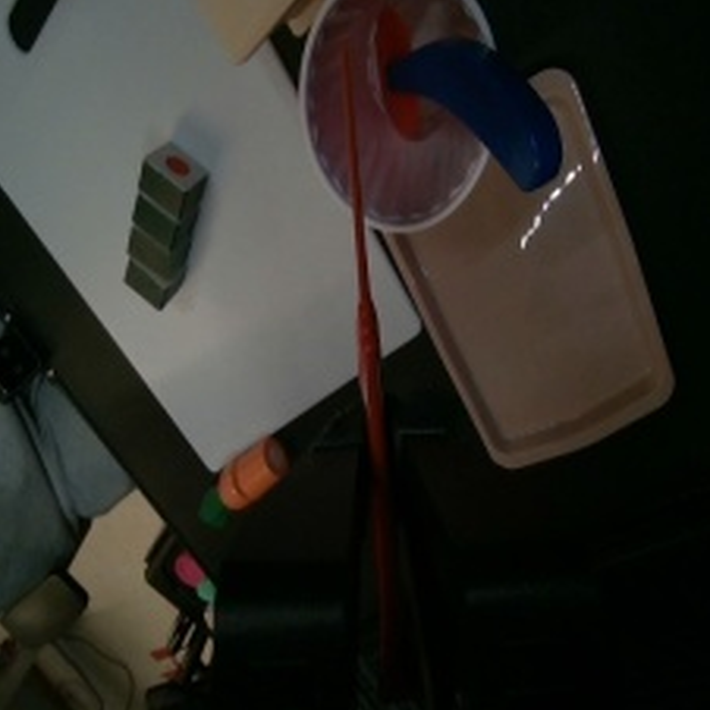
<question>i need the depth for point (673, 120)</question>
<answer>~306mm</answer>
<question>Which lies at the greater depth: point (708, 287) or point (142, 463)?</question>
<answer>Point (142, 463)</answer>
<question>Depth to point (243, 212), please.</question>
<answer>~399mm</answer>
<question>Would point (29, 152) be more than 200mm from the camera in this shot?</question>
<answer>Yes</answer>
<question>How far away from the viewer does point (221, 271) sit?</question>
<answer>~427mm</answer>
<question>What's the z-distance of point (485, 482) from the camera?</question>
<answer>~91mm</answer>
